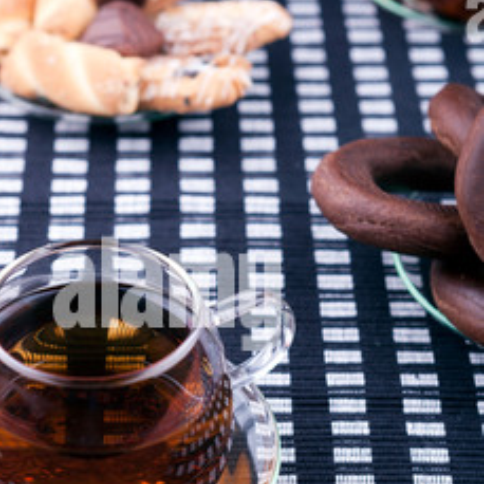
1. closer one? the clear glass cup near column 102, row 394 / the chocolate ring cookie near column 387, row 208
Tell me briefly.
the clear glass cup
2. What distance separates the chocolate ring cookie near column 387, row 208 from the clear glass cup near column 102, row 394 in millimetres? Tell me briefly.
roughly 181mm
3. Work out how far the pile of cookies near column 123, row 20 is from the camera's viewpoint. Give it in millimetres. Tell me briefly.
Looks like 871mm.
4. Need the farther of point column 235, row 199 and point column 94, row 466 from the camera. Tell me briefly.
My answer is point column 235, row 199.
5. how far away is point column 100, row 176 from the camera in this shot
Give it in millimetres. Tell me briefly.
Depth: 857mm.
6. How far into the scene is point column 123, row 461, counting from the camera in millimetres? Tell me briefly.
About 639mm.
